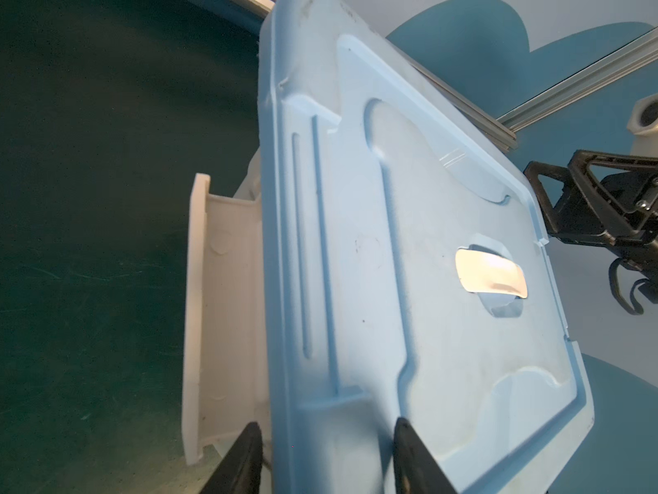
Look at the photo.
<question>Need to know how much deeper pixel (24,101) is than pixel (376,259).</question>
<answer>about 3.1 in</answer>
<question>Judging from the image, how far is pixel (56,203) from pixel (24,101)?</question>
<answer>about 2.7 in</answer>
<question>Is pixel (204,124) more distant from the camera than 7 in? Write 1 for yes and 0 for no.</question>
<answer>1</answer>
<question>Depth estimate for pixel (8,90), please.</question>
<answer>about 7.4 in</answer>
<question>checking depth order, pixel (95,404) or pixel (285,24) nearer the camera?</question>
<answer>pixel (285,24)</answer>
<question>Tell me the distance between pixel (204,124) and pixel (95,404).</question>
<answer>about 9.0 in</answer>
